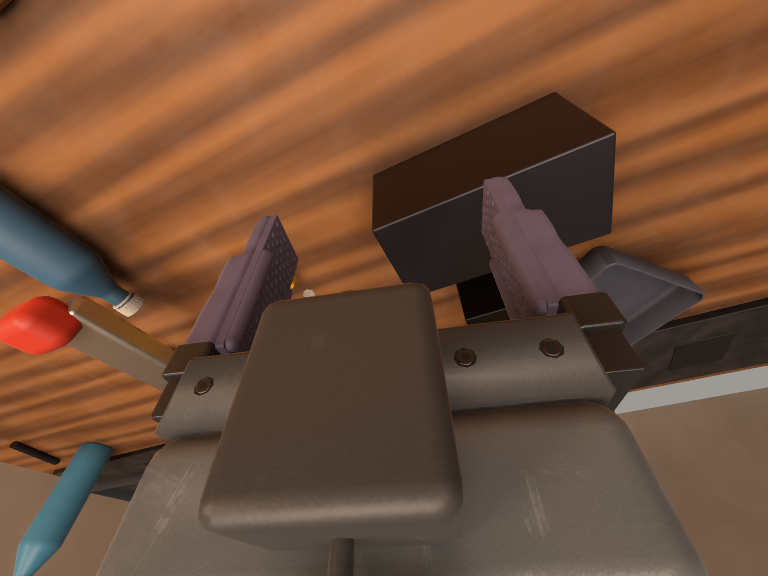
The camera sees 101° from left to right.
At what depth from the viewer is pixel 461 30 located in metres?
0.22

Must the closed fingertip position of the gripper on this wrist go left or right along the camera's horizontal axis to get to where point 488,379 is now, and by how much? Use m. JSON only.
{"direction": "right", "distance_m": 0.022}

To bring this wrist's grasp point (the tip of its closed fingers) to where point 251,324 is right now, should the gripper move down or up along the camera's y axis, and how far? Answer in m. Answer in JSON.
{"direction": "down", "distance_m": 0.045}

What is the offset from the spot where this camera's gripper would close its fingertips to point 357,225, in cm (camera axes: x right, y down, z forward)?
(-2.7, -3.4, 17.8)

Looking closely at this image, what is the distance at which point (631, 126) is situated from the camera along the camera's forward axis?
0.882ft

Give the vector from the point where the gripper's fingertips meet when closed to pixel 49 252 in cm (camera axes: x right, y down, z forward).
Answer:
(-31.5, -0.2, 14.7)

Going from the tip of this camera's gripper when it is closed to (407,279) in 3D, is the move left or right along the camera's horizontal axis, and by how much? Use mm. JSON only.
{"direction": "right", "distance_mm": 20}

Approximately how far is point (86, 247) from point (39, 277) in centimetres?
4.6

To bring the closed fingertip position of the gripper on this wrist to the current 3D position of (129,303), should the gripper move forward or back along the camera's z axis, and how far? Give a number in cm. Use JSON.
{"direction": "forward", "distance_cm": 20.9}

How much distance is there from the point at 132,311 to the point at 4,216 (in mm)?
133

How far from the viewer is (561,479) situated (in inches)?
1.96

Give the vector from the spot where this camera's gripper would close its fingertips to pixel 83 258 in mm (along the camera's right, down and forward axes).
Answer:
(-303, 2, 168)

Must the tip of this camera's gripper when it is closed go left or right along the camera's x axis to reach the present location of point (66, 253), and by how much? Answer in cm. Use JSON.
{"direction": "left", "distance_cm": 30.9}

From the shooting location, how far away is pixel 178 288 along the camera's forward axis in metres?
0.39

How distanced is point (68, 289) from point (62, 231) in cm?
5.8

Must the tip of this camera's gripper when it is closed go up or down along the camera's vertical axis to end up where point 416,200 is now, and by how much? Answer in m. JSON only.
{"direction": "up", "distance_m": 0.032}

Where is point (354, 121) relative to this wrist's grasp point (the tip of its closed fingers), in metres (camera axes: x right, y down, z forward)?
(-0.023, -0.105, 0.108)

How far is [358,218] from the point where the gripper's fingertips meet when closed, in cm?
17.9

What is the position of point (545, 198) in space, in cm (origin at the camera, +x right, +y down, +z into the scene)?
(10.9, -6.0, 21.5)

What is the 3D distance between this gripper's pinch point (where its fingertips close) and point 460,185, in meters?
0.09
